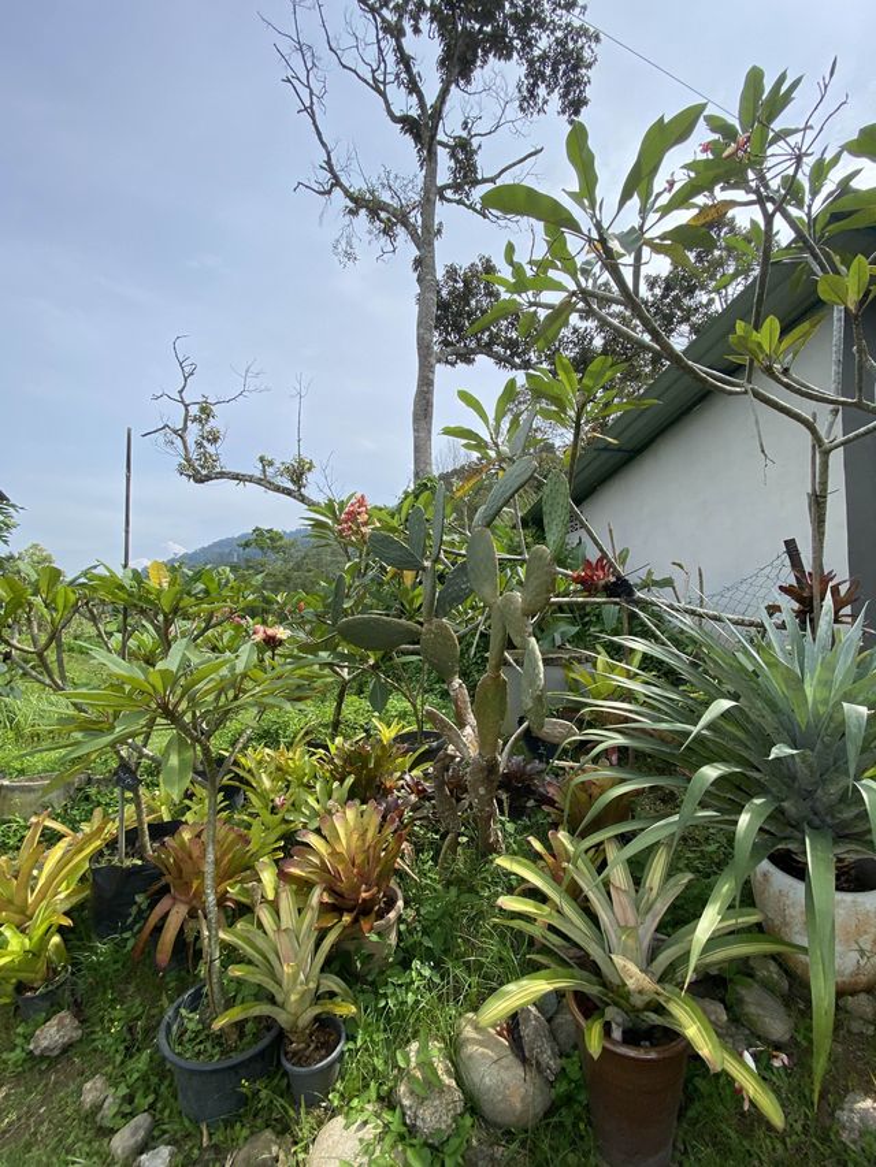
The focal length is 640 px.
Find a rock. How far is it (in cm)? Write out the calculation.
Position in the image: (500, 1078)
Endpoints: (459, 1028), (535, 1122)
Apparent size = √((535 - 459)² + (1122 - 1028)²) = 121 px
Actual size ≈ 33.1 cm
Depth = focal length × actual size / apparent size = 640 × 33.1 / 121 = 175.1 cm
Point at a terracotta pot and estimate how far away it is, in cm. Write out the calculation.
Position in the image: (377, 936)
Endpoints: (363, 966), (403, 896)
Apparent size = √((403 - 363)² + (966 - 896)²) = 81 px
Actual size ≈ 26.8 cm
Depth = focal length × actual size / apparent size = 640 × 26.8 / 81 = 211.8 cm
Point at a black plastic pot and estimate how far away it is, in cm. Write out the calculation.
Position in the image: (214, 1077)
Endpoints: (162, 1018), (245, 1100)
Apparent size = √((245 - 162)² + (1100 - 1018)²) = 117 px
Actual size ≈ 32.5 cm
Depth = focal length × actual size / apparent size = 640 × 32.5 / 117 = 177.8 cm
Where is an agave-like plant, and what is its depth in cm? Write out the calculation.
Position in the image: (624, 951)
Endpoints: (496, 861), (783, 1115)
Apparent size = √((783 - 496)² + (1115 - 861)²) = 383 px
Actual size ≈ 104.2 cm
Depth = focal length × actual size / apparent size = 640 × 104.2 / 383 = 174.1 cm
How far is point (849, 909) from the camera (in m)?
1.76
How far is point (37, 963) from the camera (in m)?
2.15
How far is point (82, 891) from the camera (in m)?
2.40
